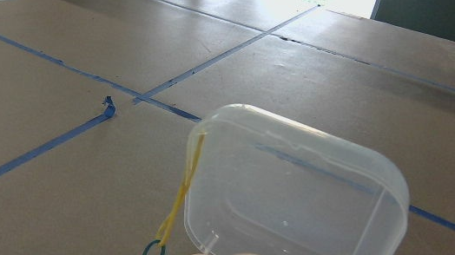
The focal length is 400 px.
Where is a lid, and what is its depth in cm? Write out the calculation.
Position in the image: (285, 192)
Edges: (187, 149), (392, 254)
Size in the image = √((392 − 187)² + (254 − 149)²) = 230 px
Actual size ≈ 11.7 cm
Distance = focal length × actual size ÷ size in the image = 400 × 11.7 ÷ 230 = 20.3 cm
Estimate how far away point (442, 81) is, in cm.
72.1
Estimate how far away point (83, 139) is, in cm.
39.3
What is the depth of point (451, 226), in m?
0.363
